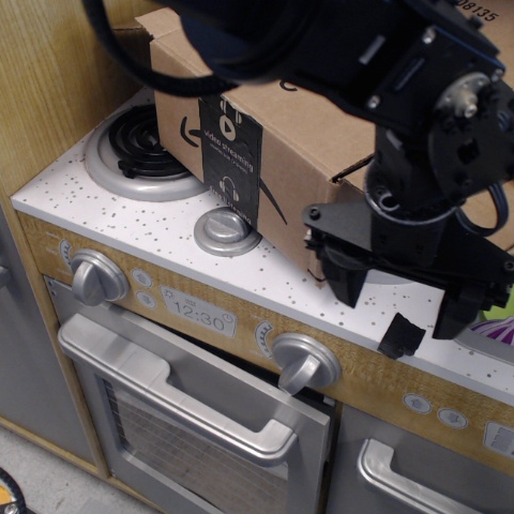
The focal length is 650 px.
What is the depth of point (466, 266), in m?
0.289
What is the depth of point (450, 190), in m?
0.233
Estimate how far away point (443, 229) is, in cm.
28.8
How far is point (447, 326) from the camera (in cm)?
32.6
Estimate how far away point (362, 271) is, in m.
0.359
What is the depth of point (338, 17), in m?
0.158
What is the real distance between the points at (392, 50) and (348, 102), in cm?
1.8
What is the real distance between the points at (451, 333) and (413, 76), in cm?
18.4
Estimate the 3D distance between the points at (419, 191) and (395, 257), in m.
0.061
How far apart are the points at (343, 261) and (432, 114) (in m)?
0.131
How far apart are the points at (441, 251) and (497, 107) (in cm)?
10.0
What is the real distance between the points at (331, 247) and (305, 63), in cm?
16.1
